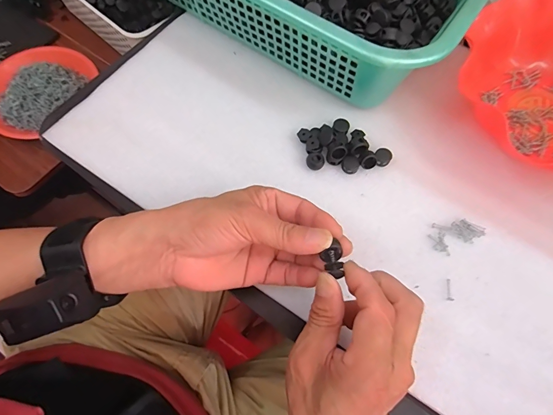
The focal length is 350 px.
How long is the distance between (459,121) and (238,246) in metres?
0.28

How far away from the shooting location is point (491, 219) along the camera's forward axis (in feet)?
1.09

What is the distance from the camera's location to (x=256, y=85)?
0.39 meters

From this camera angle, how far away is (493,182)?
1.133 feet

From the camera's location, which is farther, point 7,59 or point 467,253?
point 7,59

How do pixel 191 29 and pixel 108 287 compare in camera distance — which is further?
pixel 191 29

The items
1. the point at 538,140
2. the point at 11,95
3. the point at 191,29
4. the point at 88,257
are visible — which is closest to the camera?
the point at 88,257

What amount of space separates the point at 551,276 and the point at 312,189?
0.747ft

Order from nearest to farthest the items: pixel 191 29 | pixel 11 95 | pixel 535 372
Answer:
1. pixel 535 372
2. pixel 191 29
3. pixel 11 95

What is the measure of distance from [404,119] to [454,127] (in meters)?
0.05

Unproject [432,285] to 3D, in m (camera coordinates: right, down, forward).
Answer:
(0.137, 0.069, 0.309)

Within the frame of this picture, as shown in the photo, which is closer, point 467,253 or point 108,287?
point 108,287

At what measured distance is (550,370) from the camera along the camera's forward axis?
0.28m

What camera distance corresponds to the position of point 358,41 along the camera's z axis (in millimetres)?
284

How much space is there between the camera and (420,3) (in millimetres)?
378

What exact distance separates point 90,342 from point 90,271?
0.20m

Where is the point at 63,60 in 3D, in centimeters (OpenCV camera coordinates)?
(-38.7, -26.8, 63.7)

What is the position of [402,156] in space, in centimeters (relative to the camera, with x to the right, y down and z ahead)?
(12.9, -5.3, 36.1)

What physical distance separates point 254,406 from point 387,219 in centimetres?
27.0

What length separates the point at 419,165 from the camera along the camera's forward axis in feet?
1.18

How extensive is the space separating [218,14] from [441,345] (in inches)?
15.47

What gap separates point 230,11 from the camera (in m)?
0.36

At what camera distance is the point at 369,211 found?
0.34 m
